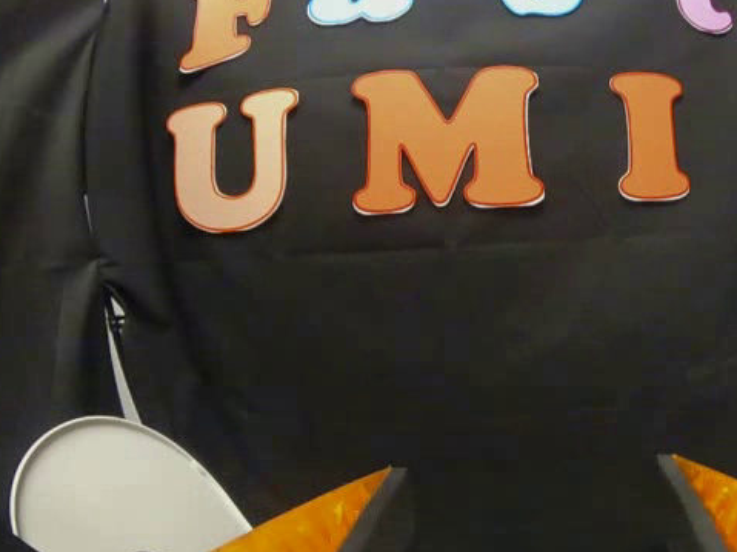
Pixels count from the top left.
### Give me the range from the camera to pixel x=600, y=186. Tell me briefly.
Close to 89 centimeters.

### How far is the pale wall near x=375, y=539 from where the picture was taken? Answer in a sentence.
I can't answer that: there isn't a pale wall in the photo.

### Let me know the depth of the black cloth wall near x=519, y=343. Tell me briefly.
Roughly 98 centimeters from the viewpoint.

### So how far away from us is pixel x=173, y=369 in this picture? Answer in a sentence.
The camera is 120 centimeters from pixel x=173, y=369.

